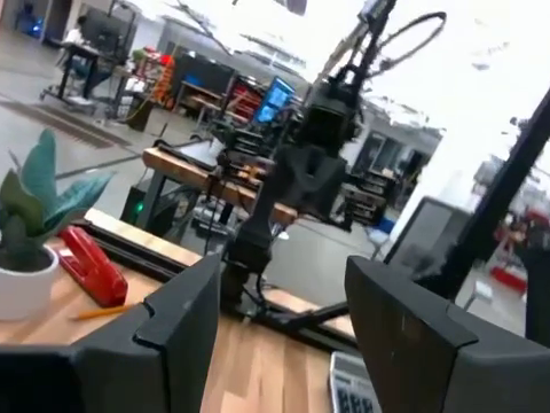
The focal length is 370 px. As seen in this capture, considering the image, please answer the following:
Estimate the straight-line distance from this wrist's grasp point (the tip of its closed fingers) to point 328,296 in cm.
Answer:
305.1

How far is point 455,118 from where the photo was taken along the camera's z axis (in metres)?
4.325

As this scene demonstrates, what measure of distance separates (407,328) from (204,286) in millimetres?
42

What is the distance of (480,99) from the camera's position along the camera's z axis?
419.5 cm

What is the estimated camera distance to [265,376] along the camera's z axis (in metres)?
0.590

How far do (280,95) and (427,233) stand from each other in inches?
61.59

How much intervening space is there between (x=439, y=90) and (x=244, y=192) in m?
3.532

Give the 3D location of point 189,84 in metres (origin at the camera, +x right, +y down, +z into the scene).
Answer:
(-1.184, -1.684, 5.069)

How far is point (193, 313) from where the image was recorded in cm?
7.2

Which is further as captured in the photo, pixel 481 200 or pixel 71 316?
pixel 481 200

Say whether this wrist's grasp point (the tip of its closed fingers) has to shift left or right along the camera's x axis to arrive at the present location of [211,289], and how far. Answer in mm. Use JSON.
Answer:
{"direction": "left", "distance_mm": 19}

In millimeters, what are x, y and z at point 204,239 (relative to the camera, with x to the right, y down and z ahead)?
(-514, 237, 2668)

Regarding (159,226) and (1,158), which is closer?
(159,226)

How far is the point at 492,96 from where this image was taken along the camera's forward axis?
13.644 ft

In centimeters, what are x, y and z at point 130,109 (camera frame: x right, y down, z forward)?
(-208.6, -139.0, 521.8)

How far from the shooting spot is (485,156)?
4.297 meters

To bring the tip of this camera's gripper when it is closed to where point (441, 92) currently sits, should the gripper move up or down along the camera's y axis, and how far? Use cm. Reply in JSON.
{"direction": "up", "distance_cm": 132.1}

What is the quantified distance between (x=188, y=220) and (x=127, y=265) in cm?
200.7

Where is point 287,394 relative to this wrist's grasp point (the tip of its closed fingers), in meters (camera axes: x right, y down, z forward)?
(0.014, 0.272, 0.464)

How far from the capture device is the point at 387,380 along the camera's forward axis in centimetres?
8.1

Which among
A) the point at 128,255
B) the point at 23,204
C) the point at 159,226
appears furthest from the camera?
the point at 159,226

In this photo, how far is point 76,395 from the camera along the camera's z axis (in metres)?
0.033

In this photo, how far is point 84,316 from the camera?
53.8cm

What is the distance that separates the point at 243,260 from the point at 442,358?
0.651 meters

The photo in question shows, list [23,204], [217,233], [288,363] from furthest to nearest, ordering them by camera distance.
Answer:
1. [217,233]
2. [288,363]
3. [23,204]

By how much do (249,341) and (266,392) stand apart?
0.115 m
